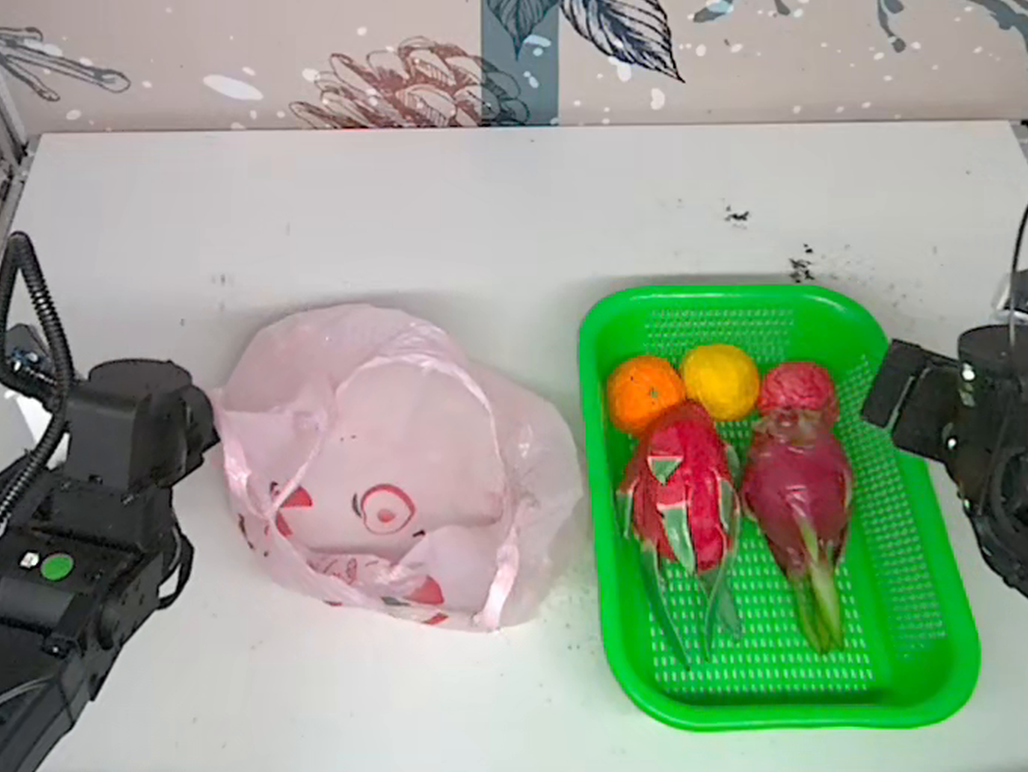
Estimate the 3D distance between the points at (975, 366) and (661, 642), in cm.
36.7
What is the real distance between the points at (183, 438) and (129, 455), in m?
0.048
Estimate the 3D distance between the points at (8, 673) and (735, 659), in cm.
56.5
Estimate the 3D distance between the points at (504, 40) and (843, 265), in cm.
43.3
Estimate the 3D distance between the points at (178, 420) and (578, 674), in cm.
41.8
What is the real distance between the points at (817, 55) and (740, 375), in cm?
44.3
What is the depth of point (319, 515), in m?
0.945
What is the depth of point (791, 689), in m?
0.848
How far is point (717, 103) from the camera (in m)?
1.273
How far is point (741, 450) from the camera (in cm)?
93.2
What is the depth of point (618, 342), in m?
0.987
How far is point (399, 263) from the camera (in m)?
1.136
